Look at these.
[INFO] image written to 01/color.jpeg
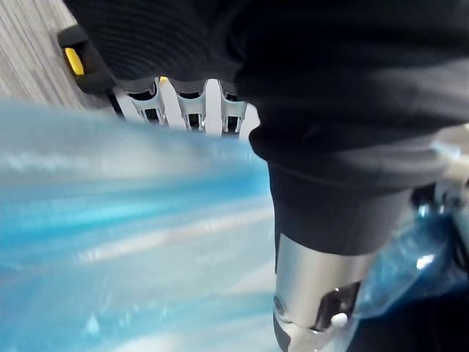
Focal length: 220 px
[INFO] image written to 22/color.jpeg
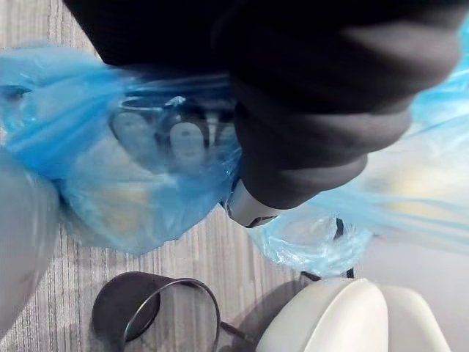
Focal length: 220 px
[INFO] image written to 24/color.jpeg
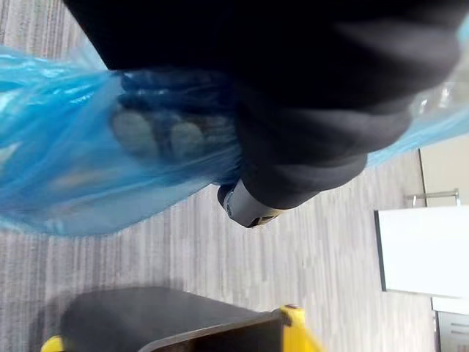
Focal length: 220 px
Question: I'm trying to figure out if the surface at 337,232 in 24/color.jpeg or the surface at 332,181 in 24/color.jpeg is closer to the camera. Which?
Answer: surface at 332,181 in 24/color.jpeg

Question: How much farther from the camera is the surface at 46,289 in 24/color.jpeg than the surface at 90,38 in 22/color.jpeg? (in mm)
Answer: 393

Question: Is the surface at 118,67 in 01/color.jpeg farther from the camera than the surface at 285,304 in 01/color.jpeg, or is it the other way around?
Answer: surface at 285,304 in 01/color.jpeg

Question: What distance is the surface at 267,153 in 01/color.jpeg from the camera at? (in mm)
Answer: 70

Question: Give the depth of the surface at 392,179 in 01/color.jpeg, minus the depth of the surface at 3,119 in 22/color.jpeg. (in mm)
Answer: -98

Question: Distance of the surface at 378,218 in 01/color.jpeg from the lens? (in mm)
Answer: 72

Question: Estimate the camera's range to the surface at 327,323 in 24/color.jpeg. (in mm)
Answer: 1271

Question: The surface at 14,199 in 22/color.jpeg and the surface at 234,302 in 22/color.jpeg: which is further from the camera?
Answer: surface at 234,302 in 22/color.jpeg

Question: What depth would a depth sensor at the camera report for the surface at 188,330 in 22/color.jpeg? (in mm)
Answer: 708

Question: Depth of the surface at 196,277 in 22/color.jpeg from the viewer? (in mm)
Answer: 742

